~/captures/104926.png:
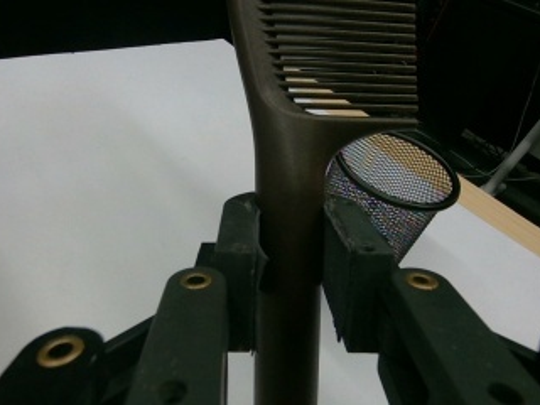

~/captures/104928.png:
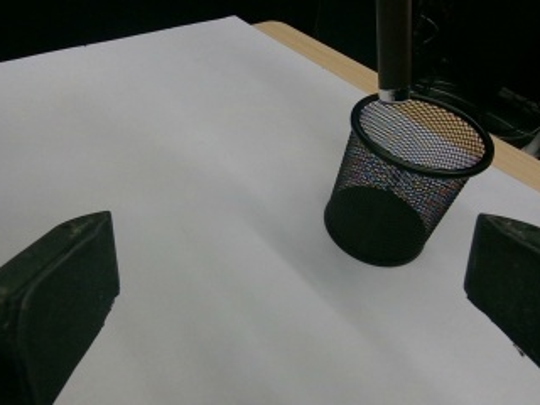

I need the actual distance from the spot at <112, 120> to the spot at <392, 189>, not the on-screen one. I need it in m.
~0.284 metres
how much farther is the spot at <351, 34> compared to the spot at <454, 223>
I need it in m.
~1.010 metres
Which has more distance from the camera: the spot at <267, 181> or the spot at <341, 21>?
the spot at <341, 21>
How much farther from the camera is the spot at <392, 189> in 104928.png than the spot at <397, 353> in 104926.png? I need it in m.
0.164 metres
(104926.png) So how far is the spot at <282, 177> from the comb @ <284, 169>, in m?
~0.002 metres
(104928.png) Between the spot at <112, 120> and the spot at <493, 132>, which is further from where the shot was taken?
the spot at <493, 132>
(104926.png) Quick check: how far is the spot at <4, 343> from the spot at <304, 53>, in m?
~0.237 metres
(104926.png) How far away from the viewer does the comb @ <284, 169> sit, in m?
~0.079 metres
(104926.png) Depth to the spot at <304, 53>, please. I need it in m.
~0.079 metres
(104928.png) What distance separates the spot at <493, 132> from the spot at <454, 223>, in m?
~1.581 metres
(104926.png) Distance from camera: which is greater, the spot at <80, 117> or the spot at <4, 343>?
the spot at <80, 117>
